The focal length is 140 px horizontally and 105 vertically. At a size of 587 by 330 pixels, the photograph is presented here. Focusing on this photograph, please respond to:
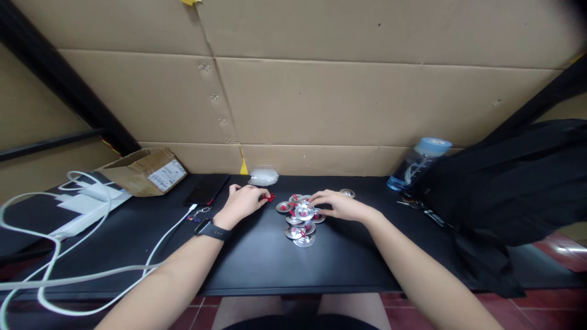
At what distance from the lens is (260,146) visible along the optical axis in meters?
0.481

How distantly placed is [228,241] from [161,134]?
0.427m

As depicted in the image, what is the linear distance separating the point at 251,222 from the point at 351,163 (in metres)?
0.412

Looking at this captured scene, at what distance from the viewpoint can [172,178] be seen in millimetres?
475

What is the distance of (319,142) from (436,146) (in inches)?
12.67

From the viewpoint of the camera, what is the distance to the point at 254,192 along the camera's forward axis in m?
0.372

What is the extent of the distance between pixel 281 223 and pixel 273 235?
1.61 inches

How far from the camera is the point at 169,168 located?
467 millimetres

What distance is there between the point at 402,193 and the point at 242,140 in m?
0.580

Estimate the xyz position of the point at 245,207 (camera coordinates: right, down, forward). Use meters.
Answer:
(-0.126, 0.138, 0.336)

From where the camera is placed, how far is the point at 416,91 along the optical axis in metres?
0.366

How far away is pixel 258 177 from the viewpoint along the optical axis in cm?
52.6

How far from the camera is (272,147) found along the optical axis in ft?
1.589

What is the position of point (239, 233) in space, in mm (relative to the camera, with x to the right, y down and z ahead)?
(-149, 230, 358)

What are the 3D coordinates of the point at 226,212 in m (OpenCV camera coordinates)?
(-0.161, 0.144, 0.316)

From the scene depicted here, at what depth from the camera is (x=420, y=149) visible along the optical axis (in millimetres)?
412

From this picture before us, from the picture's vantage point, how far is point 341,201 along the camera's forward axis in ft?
1.100

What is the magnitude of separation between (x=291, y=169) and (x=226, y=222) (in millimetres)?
306
